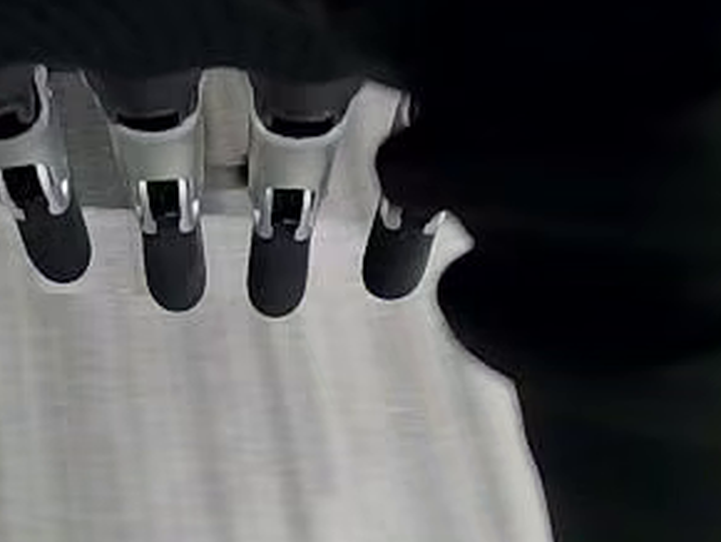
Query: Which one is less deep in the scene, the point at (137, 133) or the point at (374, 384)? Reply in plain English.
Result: Of the point at (137, 133) and the point at (374, 384), the one in front from the camera's view is the point at (137, 133).
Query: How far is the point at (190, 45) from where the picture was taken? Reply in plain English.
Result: The point at (190, 45) sits 7.4 centimeters from the camera.
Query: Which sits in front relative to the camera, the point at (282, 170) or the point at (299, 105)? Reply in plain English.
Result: Depth-wise, of the point at (282, 170) and the point at (299, 105), the nearer is the point at (299, 105).
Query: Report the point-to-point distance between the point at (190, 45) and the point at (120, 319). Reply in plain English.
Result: As the crow flies, the point at (190, 45) to the point at (120, 319) is 60.1 centimeters.
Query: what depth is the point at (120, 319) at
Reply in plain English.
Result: The distance between the lens and the point at (120, 319) is 64.2 centimeters.
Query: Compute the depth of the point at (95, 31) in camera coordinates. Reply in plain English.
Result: The point at (95, 31) has a depth from the camera of 7.3 centimeters.
